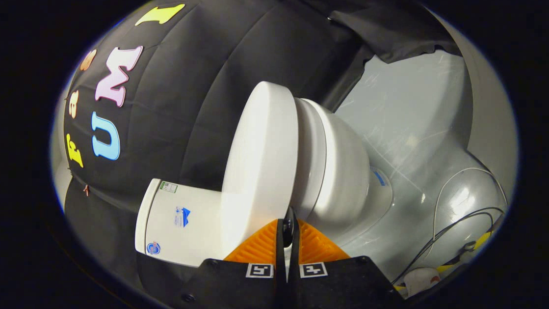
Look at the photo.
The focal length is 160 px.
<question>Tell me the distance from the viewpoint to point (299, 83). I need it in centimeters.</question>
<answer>About 76.5 cm.</answer>
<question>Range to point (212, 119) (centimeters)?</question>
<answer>About 75.3 cm.</answer>
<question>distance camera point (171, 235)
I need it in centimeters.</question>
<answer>About 33.9 cm.</answer>
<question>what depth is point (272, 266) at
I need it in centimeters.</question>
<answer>About 6.6 cm.</answer>
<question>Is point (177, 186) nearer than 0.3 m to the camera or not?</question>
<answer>No.</answer>
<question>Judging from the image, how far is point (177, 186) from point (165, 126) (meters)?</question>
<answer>About 0.400 m.</answer>
